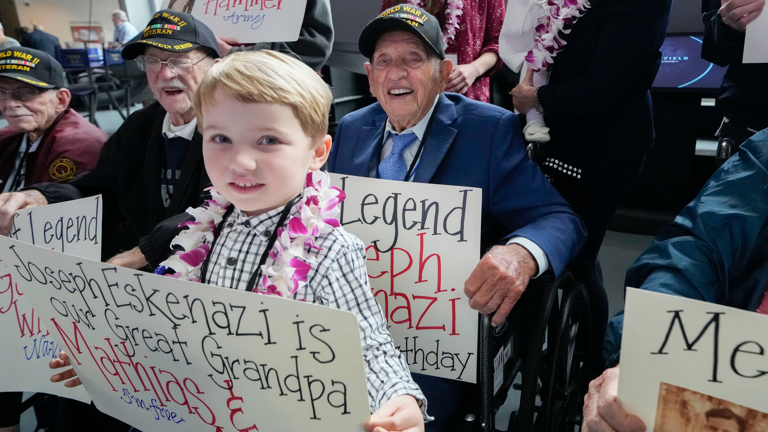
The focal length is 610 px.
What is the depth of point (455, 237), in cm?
101.0
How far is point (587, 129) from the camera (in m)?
1.273
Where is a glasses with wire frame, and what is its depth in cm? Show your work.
Position in the image: (170, 63)
Edge pixels: (136, 63), (205, 59)
Size in the image = √((205 - 136)² + (63 - 59)²) = 69 px
Actual size ≈ 14.1 cm
Depth = focal length × actual size / size in the image = 610 × 14.1 / 69 = 124.7 cm
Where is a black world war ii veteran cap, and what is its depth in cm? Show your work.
Position in the image: (172, 35)
Edge pixels: (122, 48), (212, 32)
Size in the image = √((212 - 122)² + (48 - 32)²) = 91 px
Actual size ≈ 18.7 cm
Depth = focal length × actual size / size in the image = 610 × 18.7 / 91 = 125.4 cm
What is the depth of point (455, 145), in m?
1.165
